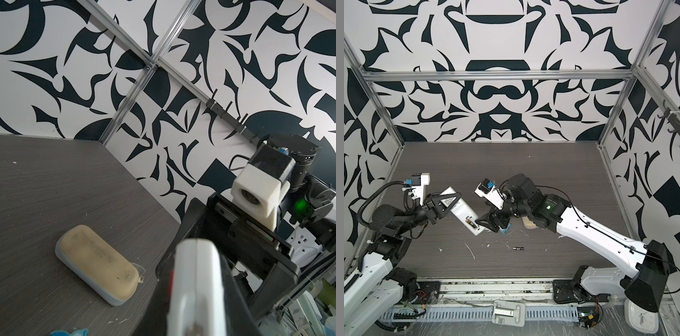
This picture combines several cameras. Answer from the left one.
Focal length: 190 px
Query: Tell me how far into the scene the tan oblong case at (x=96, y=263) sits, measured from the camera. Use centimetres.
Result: Around 36.7 centimetres
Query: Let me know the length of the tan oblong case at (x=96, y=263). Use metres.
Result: Around 0.179 metres
